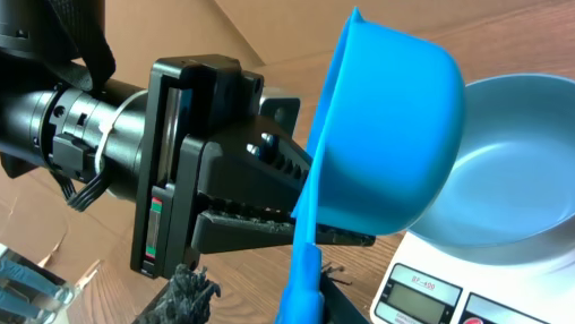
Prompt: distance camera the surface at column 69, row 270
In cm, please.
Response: Approx. 85.9 centimeters.

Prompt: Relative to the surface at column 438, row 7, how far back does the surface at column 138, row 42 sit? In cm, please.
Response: Approx. 26.1 centimeters.

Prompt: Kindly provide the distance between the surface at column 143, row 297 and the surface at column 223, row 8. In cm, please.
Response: Approx. 70.6 centimeters.

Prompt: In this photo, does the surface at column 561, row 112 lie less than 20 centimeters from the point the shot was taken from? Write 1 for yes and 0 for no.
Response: 0

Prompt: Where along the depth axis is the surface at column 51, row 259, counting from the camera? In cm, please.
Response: Approx. 83.0 centimeters.

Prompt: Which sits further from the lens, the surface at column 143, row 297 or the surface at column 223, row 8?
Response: The surface at column 223, row 8.

